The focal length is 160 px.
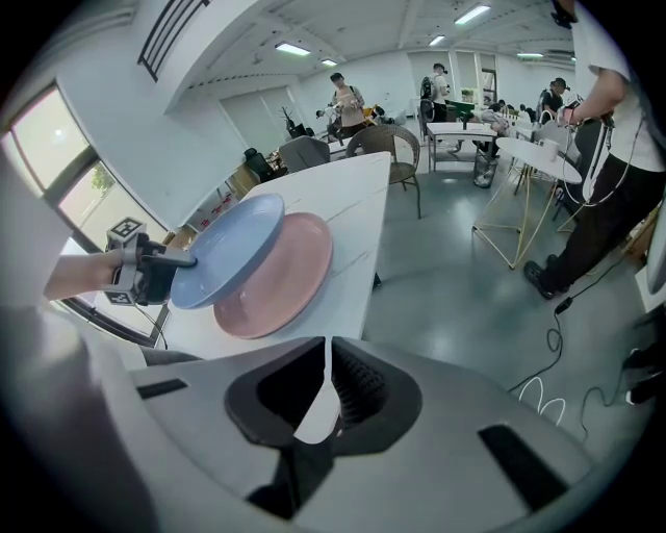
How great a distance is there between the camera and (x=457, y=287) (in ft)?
2.628

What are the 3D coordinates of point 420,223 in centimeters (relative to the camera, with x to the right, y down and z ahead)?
(74.5, -32.4, 117.9)

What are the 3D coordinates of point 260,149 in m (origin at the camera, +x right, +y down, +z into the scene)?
(-1.790, -2.873, 3.283)

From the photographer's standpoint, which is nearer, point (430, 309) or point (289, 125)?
point (430, 309)

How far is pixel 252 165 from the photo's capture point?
2883 mm

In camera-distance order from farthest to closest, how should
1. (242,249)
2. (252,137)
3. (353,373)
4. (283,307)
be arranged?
1. (252,137)
2. (242,249)
3. (283,307)
4. (353,373)

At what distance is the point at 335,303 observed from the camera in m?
0.217

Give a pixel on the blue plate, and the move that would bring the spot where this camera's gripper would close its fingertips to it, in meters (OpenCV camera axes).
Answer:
[225, 250], offset (-0.208, -0.077, 0.177)

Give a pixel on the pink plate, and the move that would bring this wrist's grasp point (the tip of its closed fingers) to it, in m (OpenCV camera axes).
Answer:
[283, 276], offset (-0.078, -0.028, 0.166)

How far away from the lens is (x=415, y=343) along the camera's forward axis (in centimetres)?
73.6

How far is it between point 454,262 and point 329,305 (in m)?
1.068

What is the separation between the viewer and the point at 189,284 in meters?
0.228

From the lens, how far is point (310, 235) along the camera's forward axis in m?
0.296

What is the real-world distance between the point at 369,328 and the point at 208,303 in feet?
2.880

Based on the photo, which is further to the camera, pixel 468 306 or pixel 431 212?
pixel 431 212

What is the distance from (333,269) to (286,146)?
4.258ft

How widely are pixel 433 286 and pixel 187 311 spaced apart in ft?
3.840

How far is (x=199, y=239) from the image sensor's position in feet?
0.935

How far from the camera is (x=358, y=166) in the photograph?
1.471ft
